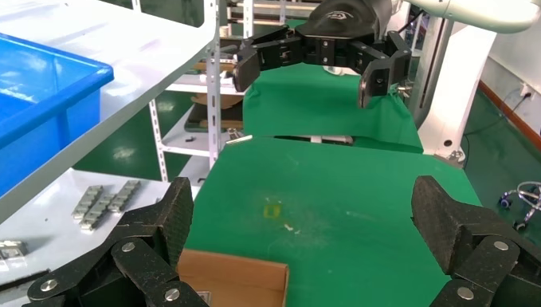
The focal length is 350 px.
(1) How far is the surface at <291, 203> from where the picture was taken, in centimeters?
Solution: It's 70.8 centimeters away.
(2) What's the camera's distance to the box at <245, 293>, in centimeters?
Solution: It's 52.2 centimeters away.
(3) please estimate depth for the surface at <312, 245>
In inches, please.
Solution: Depth: 24.1 inches.
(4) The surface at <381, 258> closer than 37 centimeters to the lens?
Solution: No
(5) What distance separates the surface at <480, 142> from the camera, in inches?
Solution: That's 112.3 inches.
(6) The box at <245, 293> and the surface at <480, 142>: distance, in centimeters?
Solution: Close to 295.5 centimeters.
